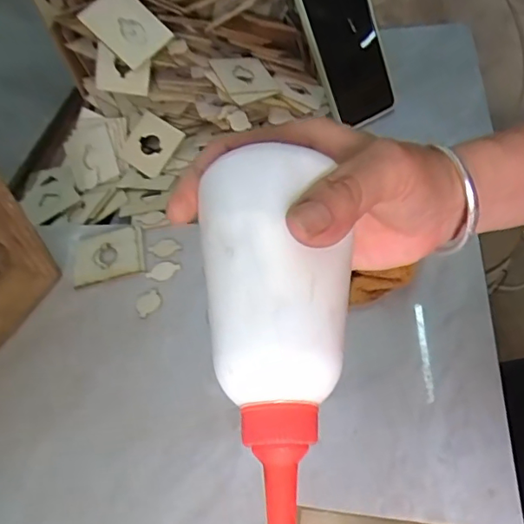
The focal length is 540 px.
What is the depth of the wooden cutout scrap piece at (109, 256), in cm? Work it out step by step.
Edge pixels: (73, 264), (143, 246)
Actual size ≈ 7.1 cm
Apparent size = √((143 − 73)² + (264 − 246)²) = 72 px
Depth = focal length × actual size / apparent size = 540 × 7.1 / 72 = 53.2 cm
